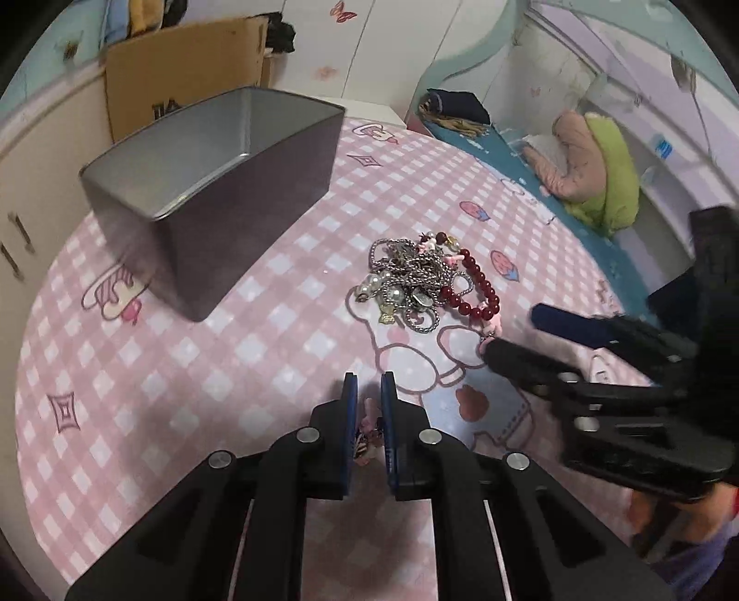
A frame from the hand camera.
Along the viewing axis, point <586, 192> lies beyond point <332, 286> by 842 mm.
As for point <448, 311> and point <414, 535>, the farther away is point <448, 311>.
From where the picture was taken, point <254, 241> is about 140 mm away.
The camera sees point <327, 162> at a depth of 172 mm.
By my estimate, point <553, 150> is 1118 mm from the camera.
The estimated distance from point <553, 150> to point <254, 241> is 1638 mm.
The distance of point <414, 535> from point <327, 162> is about 220 mm.
